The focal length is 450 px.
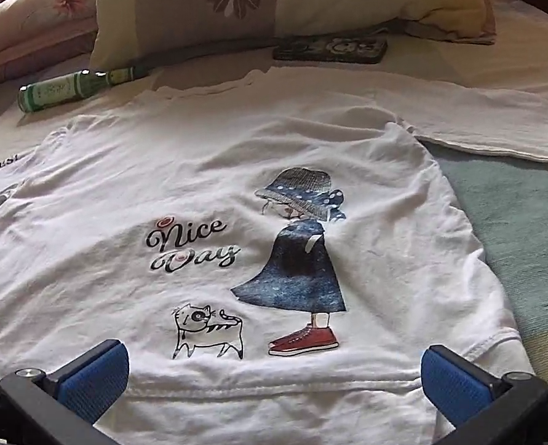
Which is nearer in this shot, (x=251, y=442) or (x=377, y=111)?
(x=251, y=442)

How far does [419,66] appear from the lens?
56.9 cm

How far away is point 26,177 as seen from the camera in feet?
1.677

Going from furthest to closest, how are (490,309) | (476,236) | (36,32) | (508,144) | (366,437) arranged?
(36,32)
(508,144)
(476,236)
(490,309)
(366,437)

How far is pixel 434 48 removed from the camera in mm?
609

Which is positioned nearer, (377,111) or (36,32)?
(377,111)

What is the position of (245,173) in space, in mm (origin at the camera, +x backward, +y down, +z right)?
(-407, -43, -25)

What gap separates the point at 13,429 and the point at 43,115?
73.9cm

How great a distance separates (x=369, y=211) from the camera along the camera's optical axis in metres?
0.337

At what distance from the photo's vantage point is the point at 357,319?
268 millimetres

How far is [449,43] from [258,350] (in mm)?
563

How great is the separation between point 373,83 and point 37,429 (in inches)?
20.57

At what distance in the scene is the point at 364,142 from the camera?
0.410 m

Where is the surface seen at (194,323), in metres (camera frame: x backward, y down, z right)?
(-0.286, 0.064, -0.051)

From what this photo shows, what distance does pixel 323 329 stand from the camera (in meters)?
0.266

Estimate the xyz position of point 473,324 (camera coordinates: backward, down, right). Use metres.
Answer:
(-0.237, 0.057, 0.113)

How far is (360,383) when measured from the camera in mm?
233

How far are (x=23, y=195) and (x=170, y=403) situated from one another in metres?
0.350

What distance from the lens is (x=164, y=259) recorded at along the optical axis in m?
0.341

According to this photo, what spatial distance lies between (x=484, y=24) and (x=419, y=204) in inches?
18.31

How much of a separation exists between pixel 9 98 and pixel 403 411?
97.5 cm

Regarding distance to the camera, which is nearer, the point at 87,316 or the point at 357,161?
the point at 87,316

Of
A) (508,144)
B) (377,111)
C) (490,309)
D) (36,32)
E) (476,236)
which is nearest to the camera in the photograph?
(490,309)
